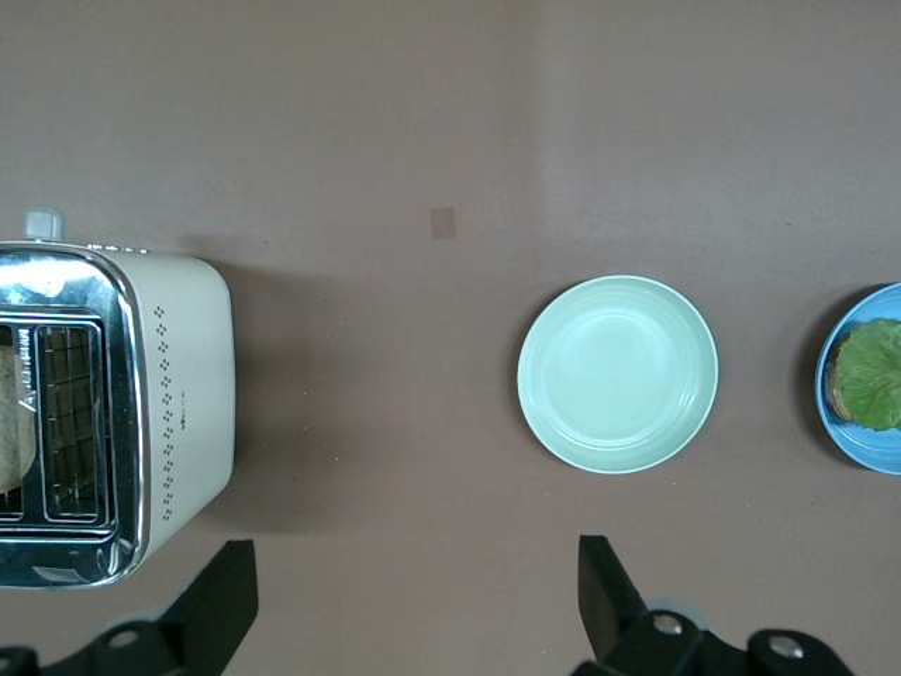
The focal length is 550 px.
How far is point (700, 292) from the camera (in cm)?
55.1
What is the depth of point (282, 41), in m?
0.521
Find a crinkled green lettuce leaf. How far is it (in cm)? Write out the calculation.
Pixel: (867, 362)
Edge pixels: (867, 323), (867, 427)
Span in pixels = 427 - 323 = 104 px
Actual span ≈ 10.2 cm
Distance = focal length × actual span / span in pixels = 550 × 10.2 / 104 = 53.9 cm
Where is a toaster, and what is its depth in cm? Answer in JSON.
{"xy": [117, 344], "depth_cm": 36.9}
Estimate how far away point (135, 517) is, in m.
0.389
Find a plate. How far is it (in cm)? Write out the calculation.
Pixel: (617, 372)
Edge pixels: (518, 374), (717, 374)
Span in pixels = 717 - 518 = 199 px
Actual span ≈ 19.8 cm
Distance = focal length × actual span / span in pixels = 550 × 19.8 / 199 = 54.7 cm
